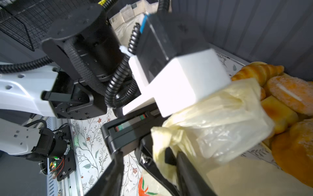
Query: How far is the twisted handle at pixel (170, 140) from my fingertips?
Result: 1.1 in
